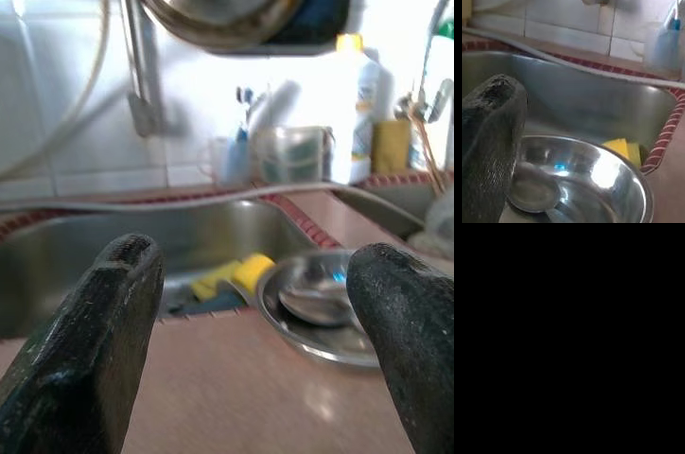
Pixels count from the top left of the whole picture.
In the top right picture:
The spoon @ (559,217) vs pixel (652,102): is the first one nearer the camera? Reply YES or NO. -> YES
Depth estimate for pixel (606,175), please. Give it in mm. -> Maybe 281 millimetres.
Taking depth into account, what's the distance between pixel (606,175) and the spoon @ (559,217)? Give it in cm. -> About 4.9 centimetres apart.
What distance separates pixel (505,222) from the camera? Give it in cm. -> Roughly 25.3 centimetres from the viewpoint.
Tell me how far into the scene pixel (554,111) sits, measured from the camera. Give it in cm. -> Estimated at 66.1 centimetres.
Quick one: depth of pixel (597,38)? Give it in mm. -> Maybe 678 millimetres.
